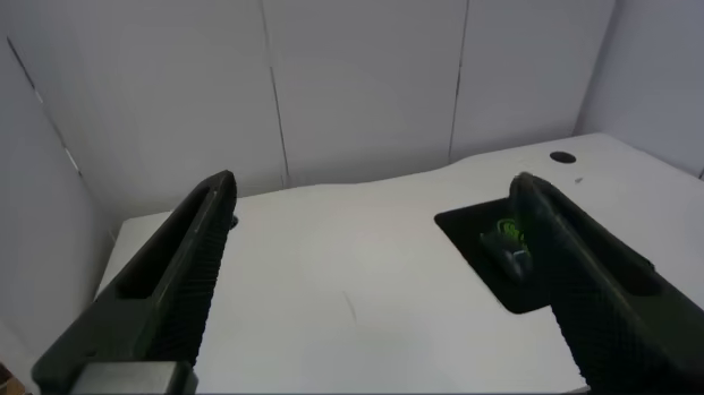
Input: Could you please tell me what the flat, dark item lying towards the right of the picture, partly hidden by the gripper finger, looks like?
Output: A black square mat or pad
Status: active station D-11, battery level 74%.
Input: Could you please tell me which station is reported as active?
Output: The active station is D-11.
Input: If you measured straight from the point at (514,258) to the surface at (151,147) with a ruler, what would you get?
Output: 69.5 cm
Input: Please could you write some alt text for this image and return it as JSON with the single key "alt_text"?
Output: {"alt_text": "View from a robot gripper with two dark fingers above a mostly empty white desk surrounded by pale panels."}
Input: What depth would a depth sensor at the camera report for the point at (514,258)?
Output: 57.2 cm
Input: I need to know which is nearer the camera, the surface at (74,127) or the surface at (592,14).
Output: the surface at (74,127)
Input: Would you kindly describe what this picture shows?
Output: Two dark gripper fingers reach over a white table, where a small dark object with green markings rests on a black pad, with pale panels behind.
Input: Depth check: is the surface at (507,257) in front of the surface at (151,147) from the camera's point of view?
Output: yep
